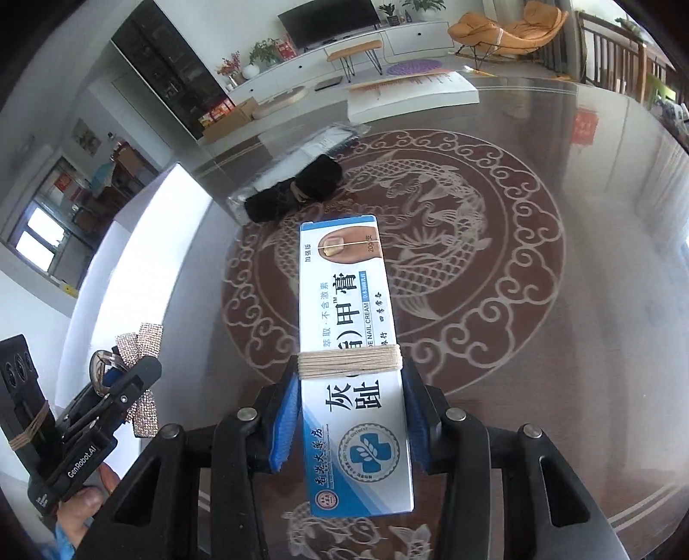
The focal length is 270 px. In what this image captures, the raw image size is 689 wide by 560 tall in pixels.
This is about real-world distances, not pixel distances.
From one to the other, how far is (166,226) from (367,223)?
1.160 feet

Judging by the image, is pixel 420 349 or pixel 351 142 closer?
pixel 420 349

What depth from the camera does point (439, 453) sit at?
63 millimetres

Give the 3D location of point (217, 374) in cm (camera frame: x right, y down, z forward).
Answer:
(-13.1, 7.9, 23.4)

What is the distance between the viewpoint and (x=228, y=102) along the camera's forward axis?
2168mm

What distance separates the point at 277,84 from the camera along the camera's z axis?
2083 mm

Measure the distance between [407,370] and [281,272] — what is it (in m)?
0.191

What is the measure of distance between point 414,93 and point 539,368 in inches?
15.39

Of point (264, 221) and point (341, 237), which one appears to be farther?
point (264, 221)

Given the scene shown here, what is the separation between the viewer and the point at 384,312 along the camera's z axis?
11.1 cm

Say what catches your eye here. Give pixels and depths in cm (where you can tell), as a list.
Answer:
- blue-and-white nail cream box (345, 328): 10.9 cm
- hair clip (142, 345)

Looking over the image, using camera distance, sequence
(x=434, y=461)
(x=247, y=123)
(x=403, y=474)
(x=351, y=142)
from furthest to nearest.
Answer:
(x=247, y=123) > (x=351, y=142) > (x=403, y=474) > (x=434, y=461)

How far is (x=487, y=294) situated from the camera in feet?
0.580

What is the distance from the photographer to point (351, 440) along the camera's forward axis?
9.1cm

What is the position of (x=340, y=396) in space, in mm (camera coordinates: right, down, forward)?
(-3, 39, 98)

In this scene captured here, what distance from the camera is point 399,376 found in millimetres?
99

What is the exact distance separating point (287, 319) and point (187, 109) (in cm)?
367.7

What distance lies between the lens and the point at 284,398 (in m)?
0.087
